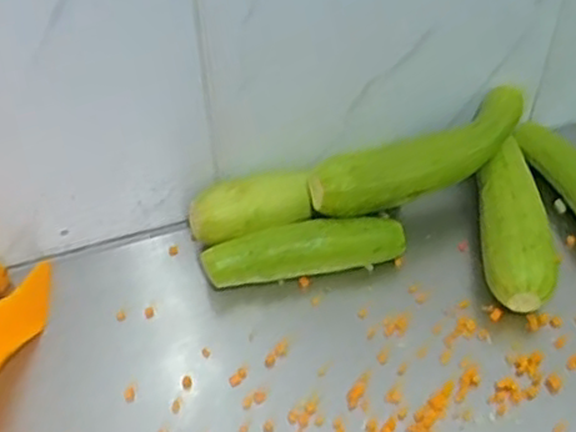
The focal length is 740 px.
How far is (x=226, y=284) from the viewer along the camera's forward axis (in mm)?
771

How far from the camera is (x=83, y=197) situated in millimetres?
782

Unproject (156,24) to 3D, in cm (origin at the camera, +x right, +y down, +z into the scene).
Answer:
(-11.8, -17.2, 67.2)

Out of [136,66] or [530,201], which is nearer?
[136,66]

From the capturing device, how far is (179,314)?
0.768m

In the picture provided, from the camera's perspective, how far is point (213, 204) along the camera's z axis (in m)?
0.779

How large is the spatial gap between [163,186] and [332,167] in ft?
0.615

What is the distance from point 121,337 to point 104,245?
0.127m

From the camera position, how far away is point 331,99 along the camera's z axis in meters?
0.806

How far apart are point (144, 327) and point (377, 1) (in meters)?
0.408

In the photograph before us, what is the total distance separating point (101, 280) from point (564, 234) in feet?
1.723

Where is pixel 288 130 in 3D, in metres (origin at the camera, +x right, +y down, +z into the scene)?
(0.000, -0.093, 0.808)

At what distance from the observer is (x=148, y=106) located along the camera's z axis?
0.732m

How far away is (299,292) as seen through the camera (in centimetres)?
78.9

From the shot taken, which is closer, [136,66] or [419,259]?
[136,66]

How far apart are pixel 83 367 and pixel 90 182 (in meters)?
0.188

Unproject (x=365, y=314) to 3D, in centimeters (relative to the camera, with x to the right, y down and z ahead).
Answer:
(8.0, 10.1, 76.7)

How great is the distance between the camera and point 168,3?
66.1cm

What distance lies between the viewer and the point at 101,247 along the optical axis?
0.830 m

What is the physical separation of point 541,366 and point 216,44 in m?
0.444

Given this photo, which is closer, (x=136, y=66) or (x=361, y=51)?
(x=136, y=66)
